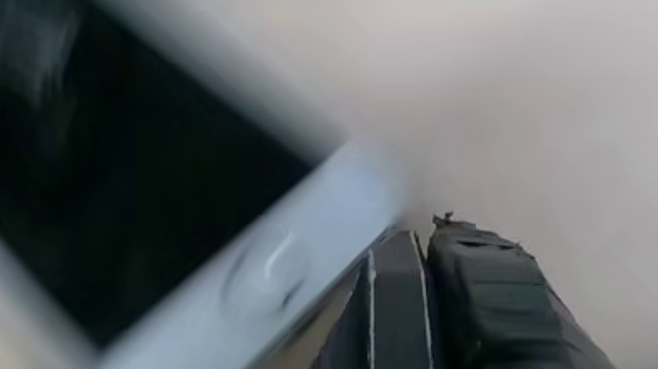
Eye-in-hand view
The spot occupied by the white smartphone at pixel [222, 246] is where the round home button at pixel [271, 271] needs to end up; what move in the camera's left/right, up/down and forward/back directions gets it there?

0.008 m to the left, 0.004 m up, 0.001 m forward

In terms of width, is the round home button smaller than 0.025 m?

Yes

